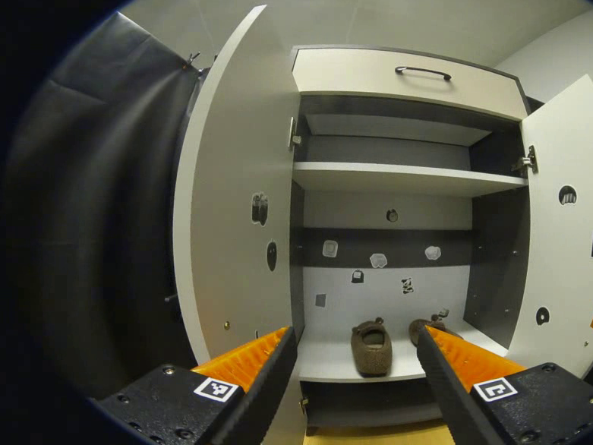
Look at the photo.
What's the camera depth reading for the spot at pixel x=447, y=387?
6.5 cm

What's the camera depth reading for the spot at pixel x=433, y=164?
60.4 cm

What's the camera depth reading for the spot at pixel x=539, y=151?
27.0 cm

